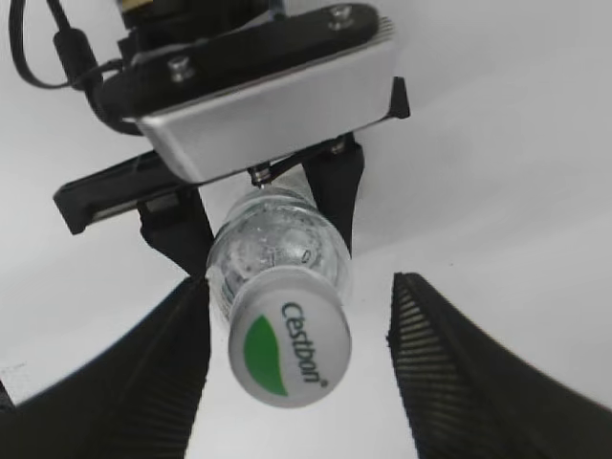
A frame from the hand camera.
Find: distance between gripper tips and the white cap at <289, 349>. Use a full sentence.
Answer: The gap between the jaw tips and the white cap at <289, 349> is about 12 millimetres.
